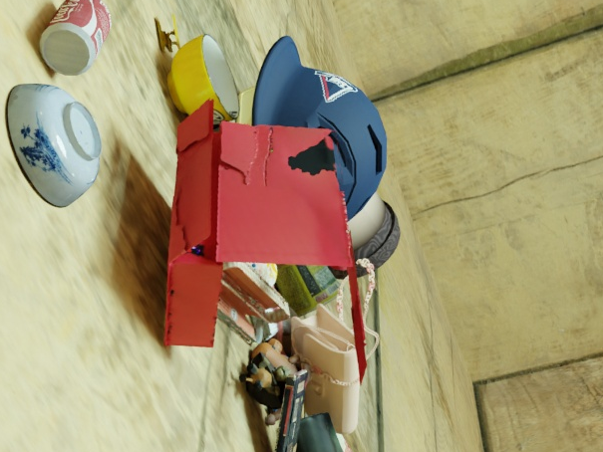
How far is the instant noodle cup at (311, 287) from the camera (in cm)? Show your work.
Opposite edges: (274, 284), (341, 284)
Real size ≈ 10.1 cm
Apparent size = 341 - 274 = 67 px
Focal length ≈ 910 px
Distance = focal length * real size / apparent size = 910 * 10.1 / 67 = 137.2 cm
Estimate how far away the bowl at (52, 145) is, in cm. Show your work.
Opposite edges: (54, 85), (55, 206)
Real size ≈ 10.8 cm
Apparent size = sqrt((55 - 54)^2 + (206 - 85)^2) = 121 px
Distance = focal length * real size / apparent size = 910 * 10.8 / 121 = 81.2 cm
